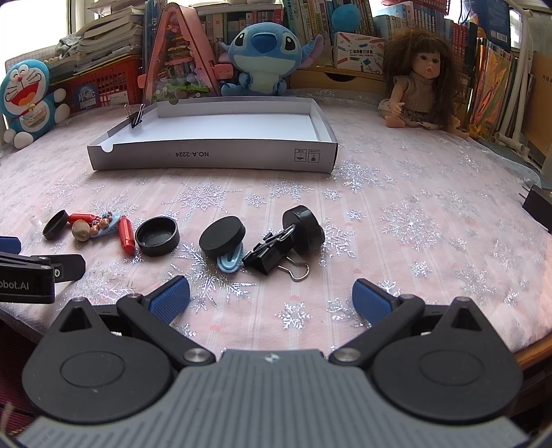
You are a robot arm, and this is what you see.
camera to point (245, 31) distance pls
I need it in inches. around 16.3 in
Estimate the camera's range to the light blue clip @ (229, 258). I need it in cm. around 16.5 cm
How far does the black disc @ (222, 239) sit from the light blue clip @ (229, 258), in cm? around 1.4 cm
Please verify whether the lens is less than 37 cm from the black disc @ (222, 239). yep
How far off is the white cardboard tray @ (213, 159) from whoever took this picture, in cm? around 26.4 cm
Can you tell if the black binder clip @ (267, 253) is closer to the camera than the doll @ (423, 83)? yep
